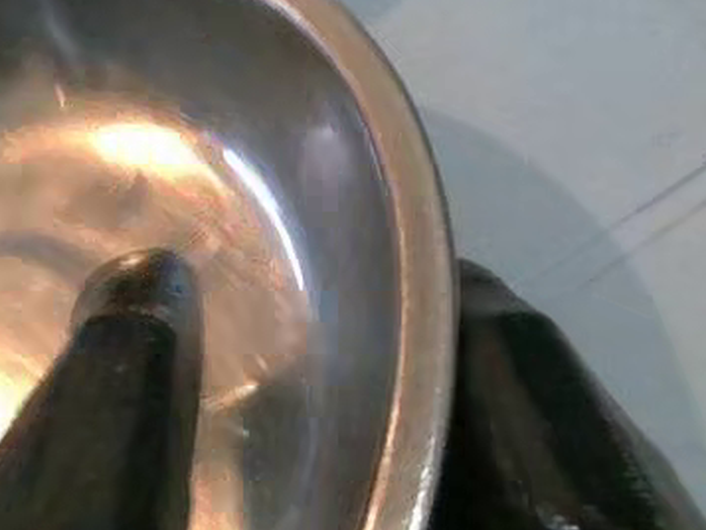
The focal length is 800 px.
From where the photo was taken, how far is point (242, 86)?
127 mm

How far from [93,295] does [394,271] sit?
3.3 cm

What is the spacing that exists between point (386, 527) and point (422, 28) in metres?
0.10

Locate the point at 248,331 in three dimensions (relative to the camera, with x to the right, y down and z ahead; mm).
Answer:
(-16, 10, 119)

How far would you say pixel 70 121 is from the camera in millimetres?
150

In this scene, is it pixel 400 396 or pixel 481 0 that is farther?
pixel 481 0

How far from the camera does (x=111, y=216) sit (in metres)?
0.14

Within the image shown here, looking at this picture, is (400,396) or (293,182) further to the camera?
(293,182)

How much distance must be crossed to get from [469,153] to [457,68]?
19mm

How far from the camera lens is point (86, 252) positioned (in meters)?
0.14

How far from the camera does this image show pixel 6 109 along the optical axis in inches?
5.99

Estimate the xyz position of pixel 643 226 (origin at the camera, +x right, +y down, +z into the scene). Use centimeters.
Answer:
(3.9, -0.5, 11.1)

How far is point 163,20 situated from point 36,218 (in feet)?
0.15

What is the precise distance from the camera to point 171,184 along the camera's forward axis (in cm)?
13.8

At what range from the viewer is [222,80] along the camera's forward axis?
0.425ft

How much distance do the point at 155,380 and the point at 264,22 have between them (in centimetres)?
6.5

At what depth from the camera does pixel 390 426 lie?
0.07 m

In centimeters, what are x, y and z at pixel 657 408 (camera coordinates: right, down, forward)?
(3.4, 1.6, 9.3)

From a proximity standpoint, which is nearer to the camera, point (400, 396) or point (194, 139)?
point (400, 396)

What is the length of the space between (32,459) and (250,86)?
0.08 m

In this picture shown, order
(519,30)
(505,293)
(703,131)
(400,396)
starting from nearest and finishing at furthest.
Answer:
1. (400,396)
2. (505,293)
3. (703,131)
4. (519,30)

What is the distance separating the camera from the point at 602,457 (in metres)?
0.07

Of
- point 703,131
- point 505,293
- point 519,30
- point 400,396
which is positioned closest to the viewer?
point 400,396
